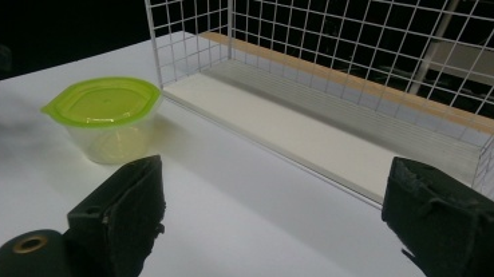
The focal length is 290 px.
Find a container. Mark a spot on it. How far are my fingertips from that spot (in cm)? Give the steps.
Where the fingertips would meet: at (267, 177), depth ≈ 11.2 cm
Container: at (105, 117), depth ≈ 27.8 cm
Ahead = object depth − fingertip depth = 27.8 − 11.2 = 16.6 cm
Right of the fingertips ≈ -14.3 cm
Down from the fingertips ≈ -4.8 cm
Total distance = √(ahead² + right² + down²) = √(16.6² + (-14.3)² + (-4.8)²) = 22.4 cm
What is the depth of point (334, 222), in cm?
26.8
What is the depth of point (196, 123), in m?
0.38
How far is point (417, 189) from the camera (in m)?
0.08
